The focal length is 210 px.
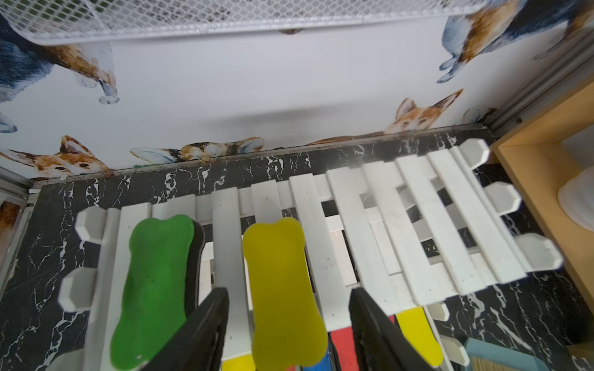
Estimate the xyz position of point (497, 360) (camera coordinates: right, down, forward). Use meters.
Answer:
(0.342, 0.277, 0.343)

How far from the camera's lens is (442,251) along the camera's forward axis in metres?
0.144

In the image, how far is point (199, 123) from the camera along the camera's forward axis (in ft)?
1.382

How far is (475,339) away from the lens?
355 millimetres

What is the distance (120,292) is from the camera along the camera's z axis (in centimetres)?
12.8

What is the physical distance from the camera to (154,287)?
0.365 ft

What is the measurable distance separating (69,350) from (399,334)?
0.521 metres

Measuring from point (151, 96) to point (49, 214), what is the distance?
33.3 centimetres

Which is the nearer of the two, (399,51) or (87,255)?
(399,51)

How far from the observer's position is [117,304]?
0.125 m

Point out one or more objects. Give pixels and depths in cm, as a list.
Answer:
- green eraser (153,289): 11.1 cm
- yellow eraser (282,273): 11.0 cm

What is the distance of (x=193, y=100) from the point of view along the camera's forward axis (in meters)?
0.372

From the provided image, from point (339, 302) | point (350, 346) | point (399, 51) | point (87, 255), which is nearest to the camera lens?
point (339, 302)

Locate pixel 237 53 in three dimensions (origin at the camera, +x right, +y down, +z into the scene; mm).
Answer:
(-81, -181, 316)

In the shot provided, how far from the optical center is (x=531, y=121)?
1.252ft

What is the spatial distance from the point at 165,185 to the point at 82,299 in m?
0.378

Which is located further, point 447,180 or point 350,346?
point 350,346

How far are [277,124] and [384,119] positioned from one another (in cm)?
26.3
